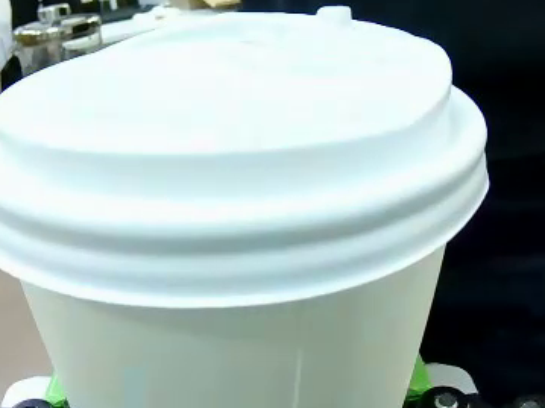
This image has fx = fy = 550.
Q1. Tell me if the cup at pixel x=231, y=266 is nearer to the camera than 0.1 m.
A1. yes

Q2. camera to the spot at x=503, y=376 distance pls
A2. 0.309 m

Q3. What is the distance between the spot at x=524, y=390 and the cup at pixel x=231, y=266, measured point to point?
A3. 0.312 m

